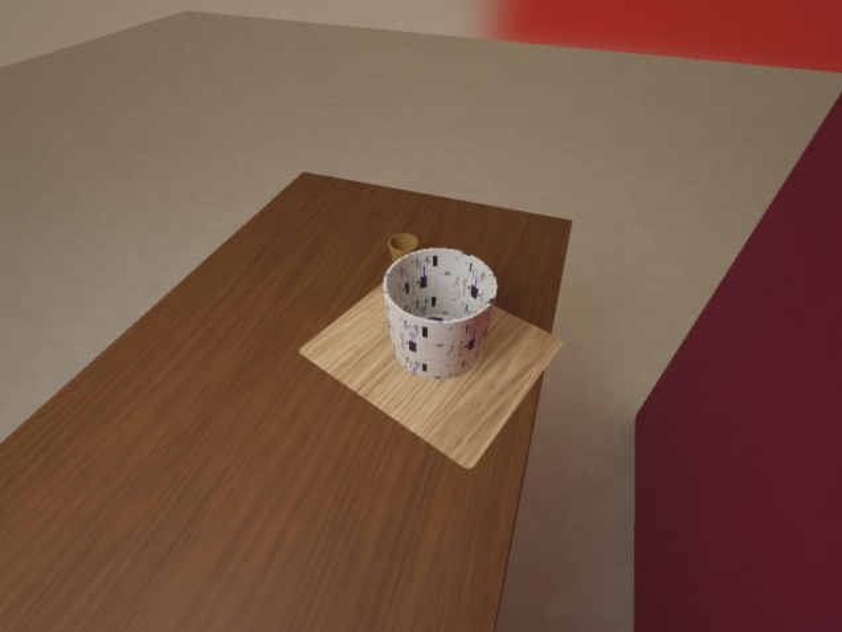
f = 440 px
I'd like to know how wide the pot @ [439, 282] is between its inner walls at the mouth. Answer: 15.1 centimeters
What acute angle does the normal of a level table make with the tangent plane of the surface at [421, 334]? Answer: 2°
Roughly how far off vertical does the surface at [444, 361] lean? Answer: 5°
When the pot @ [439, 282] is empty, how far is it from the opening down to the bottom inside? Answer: 12.9 centimeters
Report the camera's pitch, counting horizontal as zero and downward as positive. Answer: 45°
